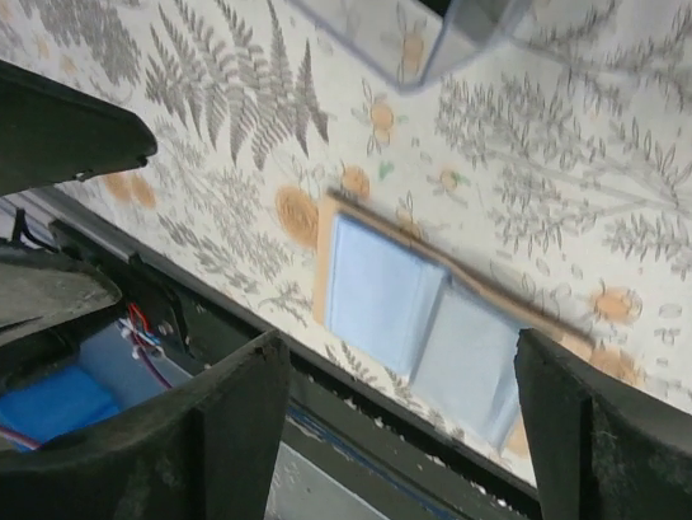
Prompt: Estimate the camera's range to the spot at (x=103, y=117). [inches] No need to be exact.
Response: Around 6in.

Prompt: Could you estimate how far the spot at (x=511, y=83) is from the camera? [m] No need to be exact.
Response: Around 0.21m.

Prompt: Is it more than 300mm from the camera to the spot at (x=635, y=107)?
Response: No.

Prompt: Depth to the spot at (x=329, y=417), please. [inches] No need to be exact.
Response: Around 17in.

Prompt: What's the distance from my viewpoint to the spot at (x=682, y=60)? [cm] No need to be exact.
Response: Around 16cm.

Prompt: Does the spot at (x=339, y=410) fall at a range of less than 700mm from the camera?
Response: Yes.

